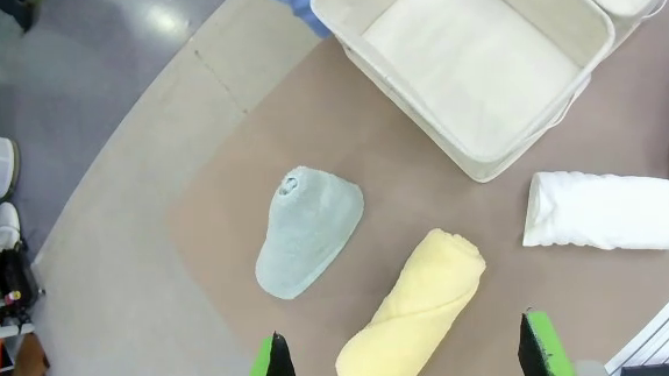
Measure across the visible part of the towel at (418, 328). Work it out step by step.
Physical size ≈ 8.0 cm
Edge pixels: (383, 303), (437, 342)
Size in the image = √((437 − 383)² + (342 − 303)²) = 67 px
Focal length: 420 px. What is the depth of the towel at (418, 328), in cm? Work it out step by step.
Distance from the camera = focal length × physical size ÷ size in the image = 420 × 8.0 ÷ 67 = 50.1 cm
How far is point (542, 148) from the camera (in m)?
0.496
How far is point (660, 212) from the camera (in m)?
0.388
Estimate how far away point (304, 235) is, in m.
0.435
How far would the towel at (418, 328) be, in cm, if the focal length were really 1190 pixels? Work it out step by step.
Distance from the camera = focal length × physical size ÷ size in the image = 1190 × 8.0 ÷ 67 = 142.1 cm
